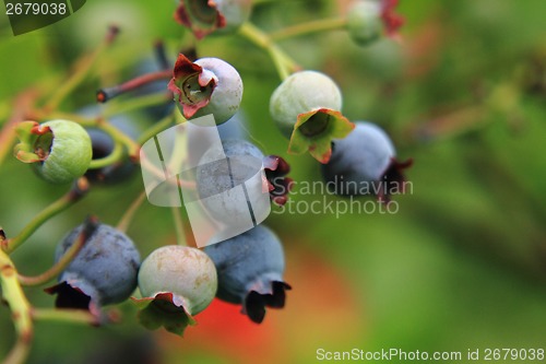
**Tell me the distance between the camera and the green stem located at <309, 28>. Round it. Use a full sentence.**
The green stem located at <309, 28> appears at a camera distance of 21 centimetres.

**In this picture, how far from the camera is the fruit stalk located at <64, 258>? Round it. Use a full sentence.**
The distance between the lens and the fruit stalk located at <64, 258> is 17 centimetres.

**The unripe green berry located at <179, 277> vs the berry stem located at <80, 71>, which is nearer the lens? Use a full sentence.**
Looking at the unripe green berry located at <179, 277> and the berry stem located at <80, 71>, the camera sits closer to the unripe green berry.

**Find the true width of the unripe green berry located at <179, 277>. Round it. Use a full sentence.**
The real width of the unripe green berry located at <179, 277> is roughly 1 centimetre.

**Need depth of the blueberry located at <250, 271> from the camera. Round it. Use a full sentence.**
Seen from the camera, the blueberry located at <250, 271> lies at a depth of 18 centimetres.

